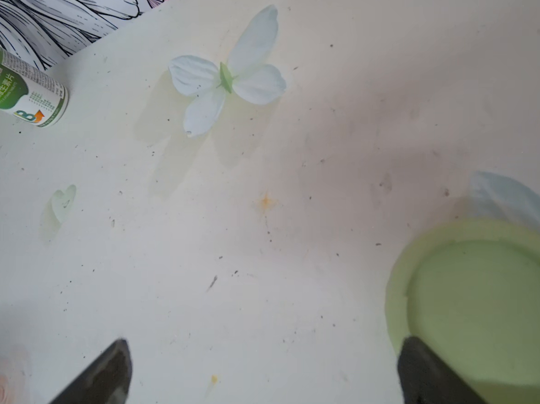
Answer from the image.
Which vertical line of a 3x3 composition grid lies closer to the pale green round lid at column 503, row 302: left or right?
=> right
If you reflected this image in a mirror held along its side edge, would the reflection show the pale green round lid to the left or right of the printed white butterfly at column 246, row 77?
=> left
Were the photo printed and hung upside down on a wall, which of the printed white butterfly or the pale green round lid would be seen nearer the ceiling?
=> the pale green round lid
Suppose someone insists the printed white butterfly is not farther from the camera than the pale green round lid. Are they right or wrong?
=> wrong
With scissors working up from the picture's bottom, which of the printed white butterfly or the pale green round lid do they reach first?
=> the pale green round lid
